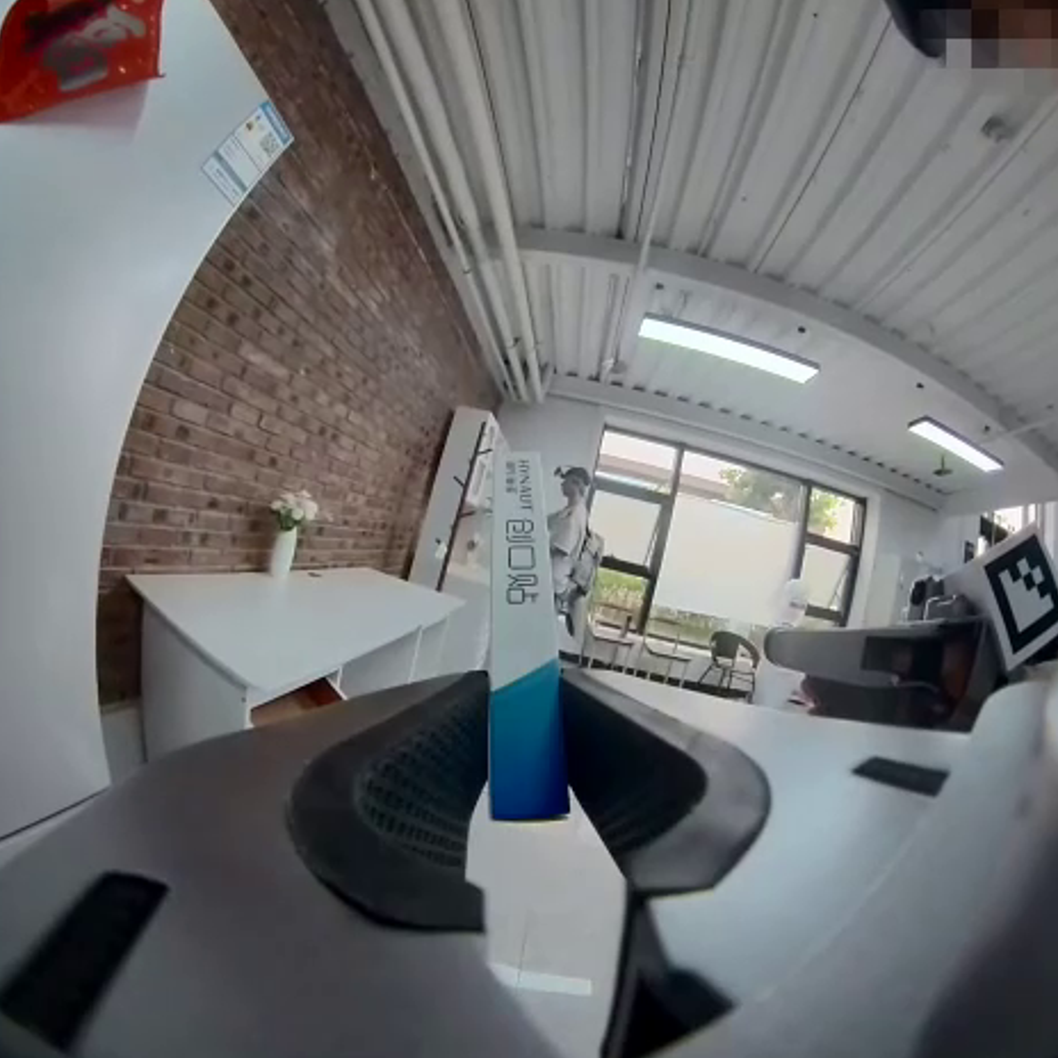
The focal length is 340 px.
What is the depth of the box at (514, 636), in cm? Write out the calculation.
True size: about 2.0 cm
Endpoints: (492, 638), (556, 634)
Size in pixels = sqrt((556 - 492)^2 + (638 - 634)^2) = 64 px
Distance from the camera = focal length * true size / size in pixels = 340 * 2.0 / 64 = 10.6 cm
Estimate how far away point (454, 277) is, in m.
1.926
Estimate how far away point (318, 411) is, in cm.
122.1
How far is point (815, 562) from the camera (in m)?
3.494
